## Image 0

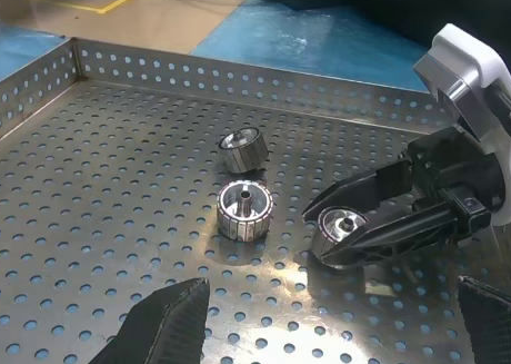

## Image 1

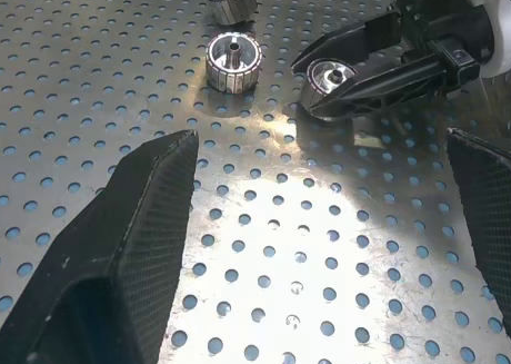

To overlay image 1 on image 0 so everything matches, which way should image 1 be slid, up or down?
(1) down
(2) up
1
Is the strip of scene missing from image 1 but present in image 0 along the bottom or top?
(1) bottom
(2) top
2
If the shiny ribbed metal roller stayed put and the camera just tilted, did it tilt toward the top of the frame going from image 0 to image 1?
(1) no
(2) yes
1
